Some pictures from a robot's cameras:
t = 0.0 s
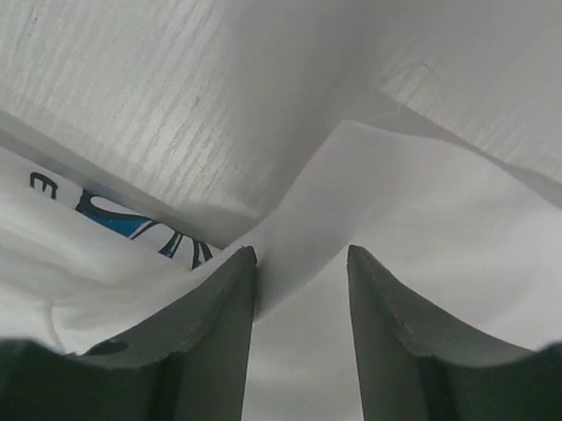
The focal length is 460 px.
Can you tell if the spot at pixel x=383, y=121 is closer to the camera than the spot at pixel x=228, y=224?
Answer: yes
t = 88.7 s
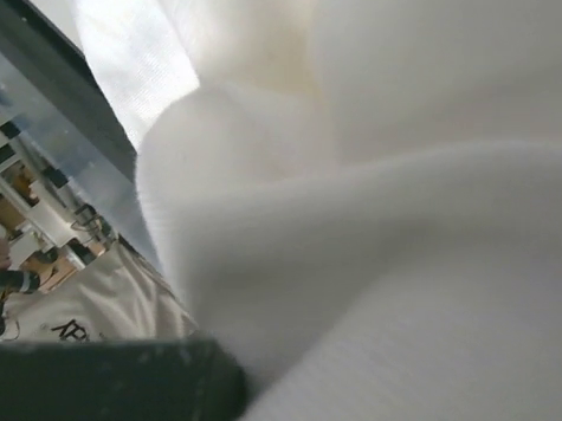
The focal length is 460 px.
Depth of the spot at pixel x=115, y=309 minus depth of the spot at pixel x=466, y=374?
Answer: Close to 1081mm.
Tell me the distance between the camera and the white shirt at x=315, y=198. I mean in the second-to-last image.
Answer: 151mm, roughly.
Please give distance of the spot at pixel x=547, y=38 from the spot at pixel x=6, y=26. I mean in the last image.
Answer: About 429mm, straight-line.
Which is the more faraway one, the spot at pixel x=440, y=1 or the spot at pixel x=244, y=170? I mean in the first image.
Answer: The spot at pixel x=244, y=170 lies farther out.
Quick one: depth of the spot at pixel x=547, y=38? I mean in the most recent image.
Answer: 85mm.
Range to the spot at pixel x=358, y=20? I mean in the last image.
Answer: Somewhere near 114mm.
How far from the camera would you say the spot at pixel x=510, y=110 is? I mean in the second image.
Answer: It's 96mm away.
